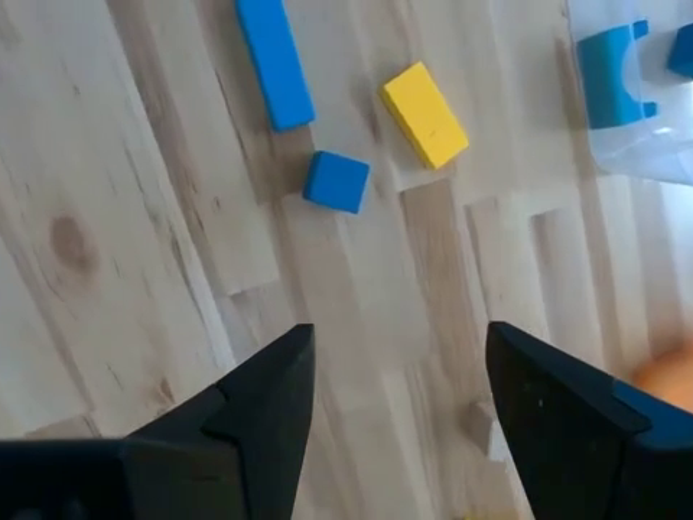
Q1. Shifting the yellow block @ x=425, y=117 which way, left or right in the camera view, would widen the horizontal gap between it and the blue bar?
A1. Right.

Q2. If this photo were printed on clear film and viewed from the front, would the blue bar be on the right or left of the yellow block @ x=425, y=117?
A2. Left.

